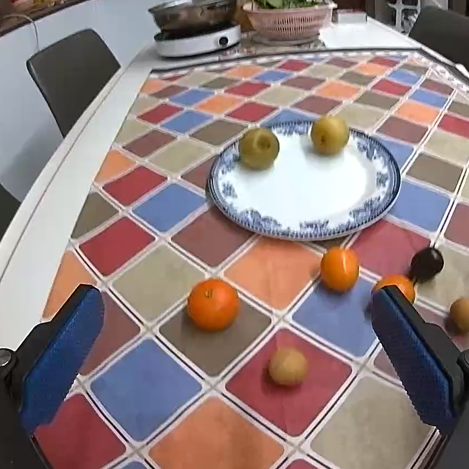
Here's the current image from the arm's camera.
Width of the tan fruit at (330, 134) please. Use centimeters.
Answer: Roughly 4.8 centimeters.
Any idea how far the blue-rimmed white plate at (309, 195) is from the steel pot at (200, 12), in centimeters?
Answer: I get 64.3 centimeters.
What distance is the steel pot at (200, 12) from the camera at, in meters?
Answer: Its depth is about 0.770 meters.
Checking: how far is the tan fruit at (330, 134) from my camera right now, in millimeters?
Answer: That's 392 millimeters.
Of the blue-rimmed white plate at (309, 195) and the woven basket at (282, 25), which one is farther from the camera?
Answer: The woven basket lies farther out.
